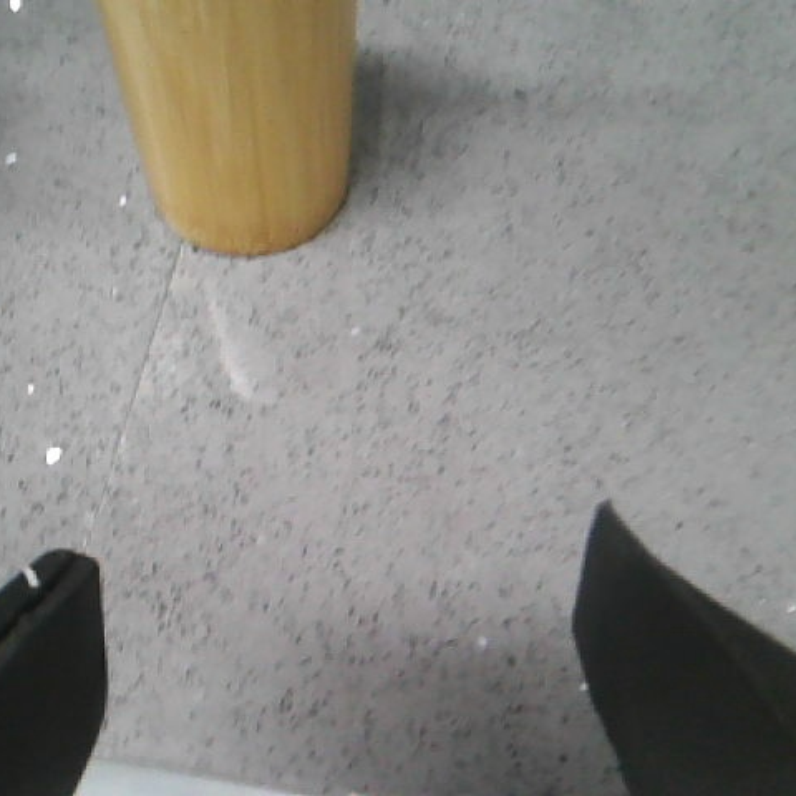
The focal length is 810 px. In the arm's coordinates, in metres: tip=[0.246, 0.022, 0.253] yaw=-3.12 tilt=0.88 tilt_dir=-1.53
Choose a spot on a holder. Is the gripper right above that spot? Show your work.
Holder: pixel (234, 116)
Going straight down, the gripper lands at: (355, 731)
Error right in the image ~ -0.030 m
Error up in the image ~ 0.166 m
Image right, in the arm's axes = (cos(yaw), sin(yaw)) = (cos(-3.12), sin(-3.12)) = (-1.000, -0.022)
Image up, in the arm's axes = (-sin(yaw), cos(yaw)) = (0.022, -1.000)
Move = error right * image right + error up * image up = -0.030 * (-1.000, -0.022) + 0.166 * (0.022, -1.000) = (0.034, -0.165) m
Goal = tip + move = (0.246, 0.022) + (0.034, -0.165) = (0.280, -0.143) m
Distance to move = sqrt(0.034**2 + (-0.165)**2) = 0.168 m
Lined up (within 0.02 m)? 0.168 >= 0.02, so no
